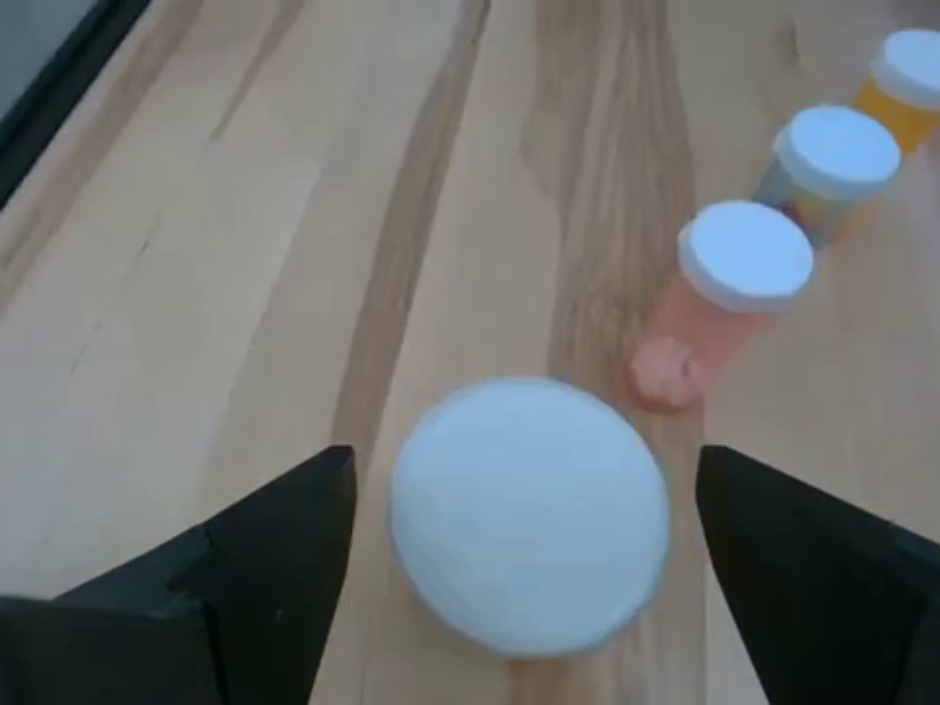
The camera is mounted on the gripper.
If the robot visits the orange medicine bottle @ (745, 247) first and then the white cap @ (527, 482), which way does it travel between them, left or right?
left

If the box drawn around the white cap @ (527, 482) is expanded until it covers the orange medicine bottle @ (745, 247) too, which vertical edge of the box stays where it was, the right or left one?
left

